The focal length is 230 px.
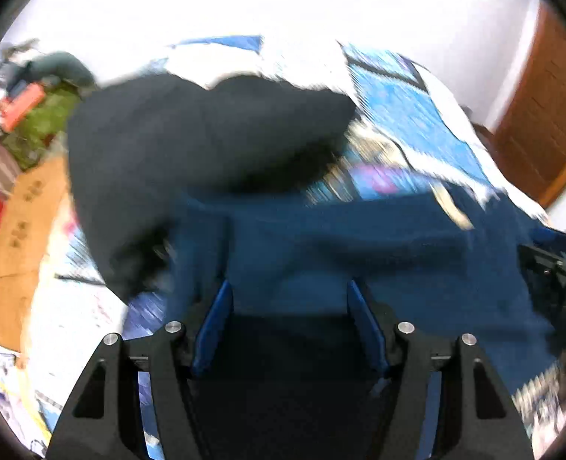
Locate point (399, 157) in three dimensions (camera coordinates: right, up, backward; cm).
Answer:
(11.9, 7.4, -20.4)

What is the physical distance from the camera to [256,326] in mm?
113

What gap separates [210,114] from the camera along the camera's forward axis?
0.412 feet

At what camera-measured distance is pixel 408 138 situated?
0.294 m

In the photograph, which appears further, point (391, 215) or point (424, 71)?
point (424, 71)

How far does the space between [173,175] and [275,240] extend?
72 mm

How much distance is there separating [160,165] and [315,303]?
122 millimetres

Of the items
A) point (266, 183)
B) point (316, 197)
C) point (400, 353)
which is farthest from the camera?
point (316, 197)

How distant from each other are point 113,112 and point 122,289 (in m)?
0.163

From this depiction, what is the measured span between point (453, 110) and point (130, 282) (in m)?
0.666

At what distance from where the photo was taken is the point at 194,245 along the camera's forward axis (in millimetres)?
126

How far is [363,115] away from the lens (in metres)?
0.304

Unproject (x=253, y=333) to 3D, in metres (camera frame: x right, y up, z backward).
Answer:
(-0.016, -0.054, -0.111)

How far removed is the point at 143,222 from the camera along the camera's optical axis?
12.1 cm

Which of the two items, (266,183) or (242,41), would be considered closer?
(266,183)

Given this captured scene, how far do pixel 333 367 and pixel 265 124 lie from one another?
14.1 centimetres

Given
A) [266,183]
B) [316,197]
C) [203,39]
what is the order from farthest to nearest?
[203,39]
[316,197]
[266,183]

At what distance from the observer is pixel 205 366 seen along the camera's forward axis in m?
0.066

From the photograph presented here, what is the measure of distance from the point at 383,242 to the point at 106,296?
0.236 m

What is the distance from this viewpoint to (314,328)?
113 mm

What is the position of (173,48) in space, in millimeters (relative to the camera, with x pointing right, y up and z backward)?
(-213, 343, -296)

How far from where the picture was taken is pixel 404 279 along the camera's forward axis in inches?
4.79

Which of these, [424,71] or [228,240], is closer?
[228,240]
